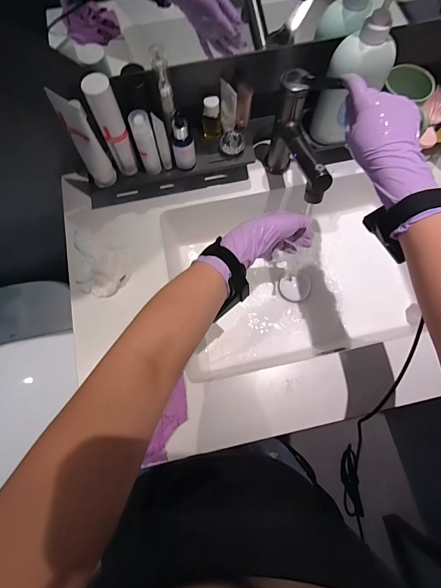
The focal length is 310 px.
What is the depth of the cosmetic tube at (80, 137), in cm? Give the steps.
Opposite edges: (47, 87), (102, 188)
Real size ≈ 17.8 cm
Size in pixels = sqrt((102 - 47)^2 + (188 - 87)^2) = 115 px
Depth = focal length * real size / size in pixels = 310 * 17.8 / 115 = 48.0 cm
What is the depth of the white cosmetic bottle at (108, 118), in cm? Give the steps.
Opposite edges: (90, 73), (129, 176)
Real size ≈ 17.1 cm
Size in pixels = sqrt((129 - 90)^2 + (176 - 73)^2) = 110 px
Depth = focal length * real size / size in pixels = 310 * 17.1 / 110 = 48.2 cm
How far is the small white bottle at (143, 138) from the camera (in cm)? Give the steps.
Opposite edges: (135, 110), (155, 175)
Real size ≈ 11.1 cm
Size in pixels = sqrt((155 - 135)^2 + (175 - 110)^2) = 68 px
Depth = focal length * real size / size in pixels = 310 * 11.1 / 68 = 50.6 cm
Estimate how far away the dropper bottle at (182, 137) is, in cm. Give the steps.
Opposite edges: (176, 111), (186, 170)
Real size ≈ 9.9 cm
Size in pixels = sqrt((186 - 176)^2 + (170 - 111)^2) = 60 px
Depth = focal length * real size / size in pixels = 310 * 9.9 / 60 = 51.1 cm
